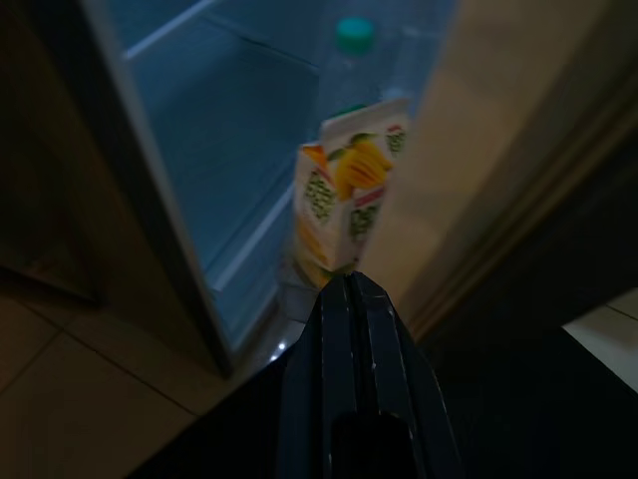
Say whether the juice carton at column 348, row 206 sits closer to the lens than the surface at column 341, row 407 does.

No.

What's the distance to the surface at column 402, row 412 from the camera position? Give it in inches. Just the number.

2.5

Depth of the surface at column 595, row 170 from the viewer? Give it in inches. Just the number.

4.2

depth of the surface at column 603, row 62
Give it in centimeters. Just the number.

9.3

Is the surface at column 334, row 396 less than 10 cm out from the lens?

Yes.

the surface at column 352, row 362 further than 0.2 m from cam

No.

